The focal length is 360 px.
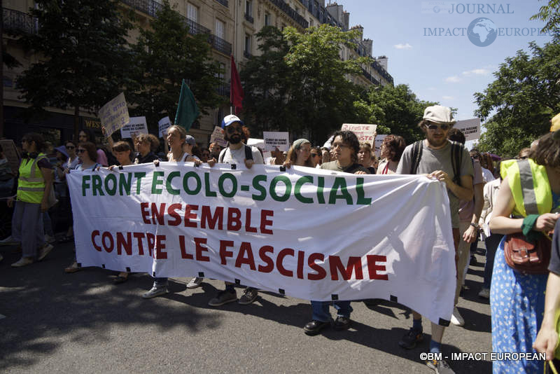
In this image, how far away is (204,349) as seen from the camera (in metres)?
3.07

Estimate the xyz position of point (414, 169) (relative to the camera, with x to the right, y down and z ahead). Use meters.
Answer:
(1.22, -0.16, 3.32)

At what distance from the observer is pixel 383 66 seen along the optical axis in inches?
3017

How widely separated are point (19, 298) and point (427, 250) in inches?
173

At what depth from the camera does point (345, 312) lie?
3.56 meters

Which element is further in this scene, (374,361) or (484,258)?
(484,258)

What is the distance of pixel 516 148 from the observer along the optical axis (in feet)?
120

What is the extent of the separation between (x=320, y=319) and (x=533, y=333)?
190 cm

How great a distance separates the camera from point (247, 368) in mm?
2803

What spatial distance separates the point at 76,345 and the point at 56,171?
5853 millimetres

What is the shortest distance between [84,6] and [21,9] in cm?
652

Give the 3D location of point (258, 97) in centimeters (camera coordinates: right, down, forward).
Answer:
(-156, -656, 2662)

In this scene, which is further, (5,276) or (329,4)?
(329,4)

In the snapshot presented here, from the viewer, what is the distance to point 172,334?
3.33 meters

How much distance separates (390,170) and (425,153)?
1.34 meters

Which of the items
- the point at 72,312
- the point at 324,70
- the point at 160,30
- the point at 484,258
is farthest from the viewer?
the point at 324,70

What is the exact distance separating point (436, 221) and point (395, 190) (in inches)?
17.1

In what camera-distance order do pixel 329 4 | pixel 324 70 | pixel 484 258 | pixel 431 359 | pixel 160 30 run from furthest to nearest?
1. pixel 329 4
2. pixel 324 70
3. pixel 160 30
4. pixel 484 258
5. pixel 431 359

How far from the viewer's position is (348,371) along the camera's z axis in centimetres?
280

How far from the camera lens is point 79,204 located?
4980 millimetres

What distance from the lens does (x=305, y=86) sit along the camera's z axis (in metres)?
26.0

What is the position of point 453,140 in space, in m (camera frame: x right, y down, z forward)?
(1.89, -0.51, 3.97)

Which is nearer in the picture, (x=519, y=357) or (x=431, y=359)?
(x=519, y=357)
